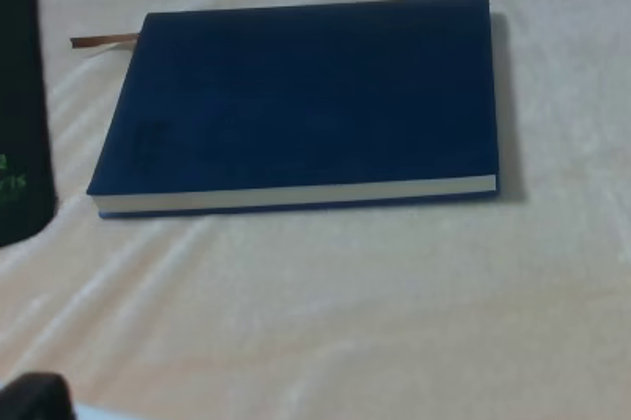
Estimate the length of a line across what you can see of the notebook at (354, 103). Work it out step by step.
True size ~ 20.8 cm
Edge pixels: (114, 117), (493, 96)
Size in the image = sqrt((493 - 114)**2 + (117 - 96)**2) = 380 px
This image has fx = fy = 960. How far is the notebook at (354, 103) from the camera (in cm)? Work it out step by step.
Depth = focal length * true size / size in the image = 960 * 20.8 / 380 = 52.5 cm
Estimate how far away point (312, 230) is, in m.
0.483
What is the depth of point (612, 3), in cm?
59.1
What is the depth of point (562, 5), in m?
0.594
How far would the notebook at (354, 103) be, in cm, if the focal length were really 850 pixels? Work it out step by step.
Depth = focal length * true size / size in the image = 850 * 20.8 / 380 = 46.5 cm
